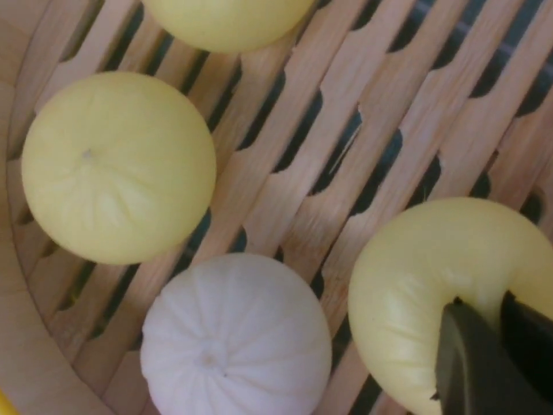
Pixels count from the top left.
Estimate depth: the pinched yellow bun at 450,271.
The pinched yellow bun at 450,271 sits about 117 millimetres away.
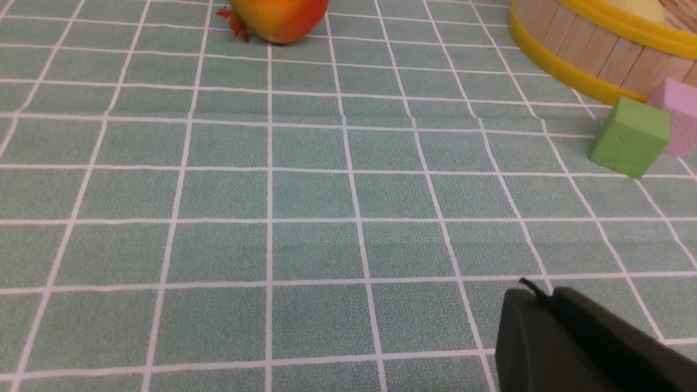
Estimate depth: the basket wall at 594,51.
The basket wall at 594,51 sits about 363 millimetres away.
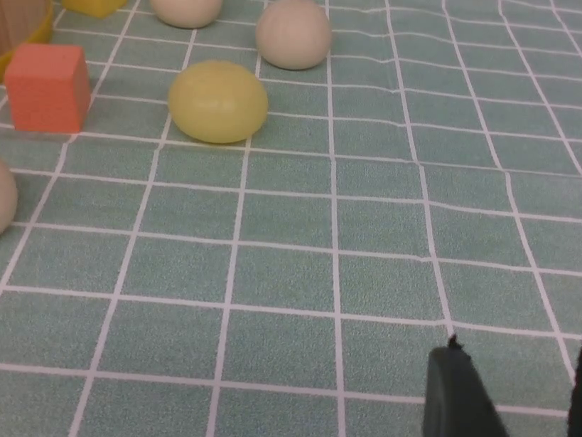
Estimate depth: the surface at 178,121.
The surface at 178,121 sits about 364 millimetres away.
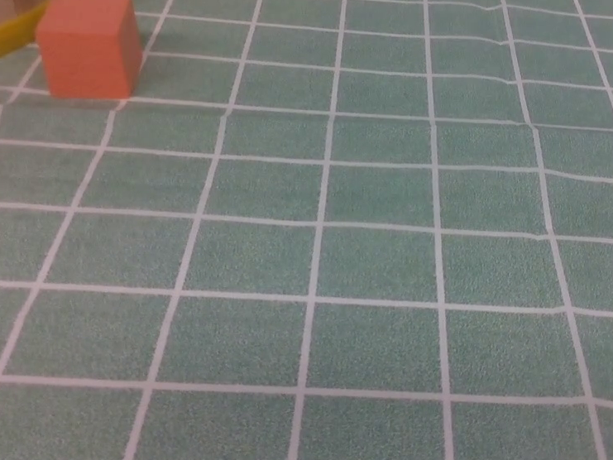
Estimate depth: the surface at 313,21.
The surface at 313,21 sits about 430 millimetres away.
